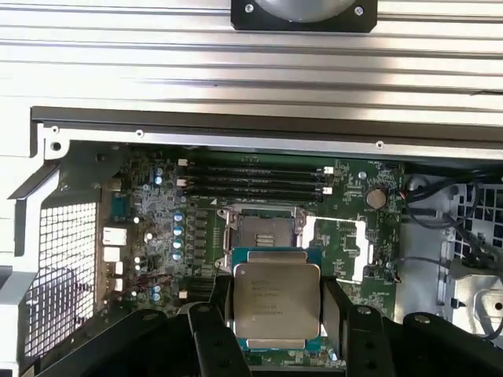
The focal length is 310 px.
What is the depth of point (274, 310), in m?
0.15
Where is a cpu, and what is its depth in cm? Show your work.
Position in the image: (277, 300)
Opposite edges: (276, 348), (277, 252)
Apparent size = sqrt((277 - 276)**2 + (348 - 252)**2) = 96 px
True size ~ 4.8 cm
Distance = focal length * true size / apparent size = 310 * 4.8 / 96 = 15.5 cm
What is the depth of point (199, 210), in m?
0.33
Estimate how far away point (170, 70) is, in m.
0.17
